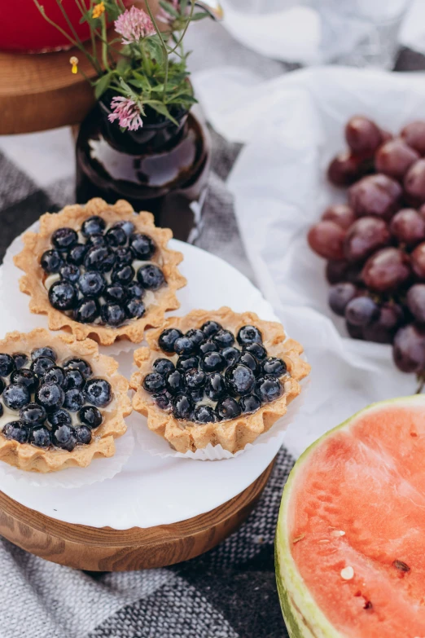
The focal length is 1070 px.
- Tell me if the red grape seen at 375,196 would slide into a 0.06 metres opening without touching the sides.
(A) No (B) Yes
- B
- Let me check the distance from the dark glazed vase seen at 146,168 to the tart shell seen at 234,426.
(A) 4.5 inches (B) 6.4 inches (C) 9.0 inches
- B
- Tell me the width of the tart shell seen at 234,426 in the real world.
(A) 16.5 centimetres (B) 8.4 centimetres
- B
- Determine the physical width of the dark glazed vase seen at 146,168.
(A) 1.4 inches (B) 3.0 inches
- B
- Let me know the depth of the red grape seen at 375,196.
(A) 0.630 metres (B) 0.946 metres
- A
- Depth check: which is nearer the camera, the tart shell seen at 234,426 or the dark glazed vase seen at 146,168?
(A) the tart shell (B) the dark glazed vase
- A
